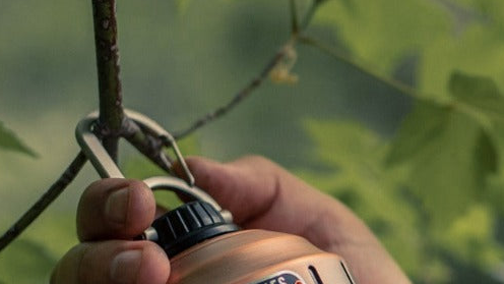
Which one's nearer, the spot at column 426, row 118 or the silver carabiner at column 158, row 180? That's the silver carabiner at column 158, row 180.
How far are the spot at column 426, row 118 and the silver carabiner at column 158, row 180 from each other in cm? It comes to 12.5 cm.
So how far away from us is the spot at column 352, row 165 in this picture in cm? Depth: 66.3 cm.
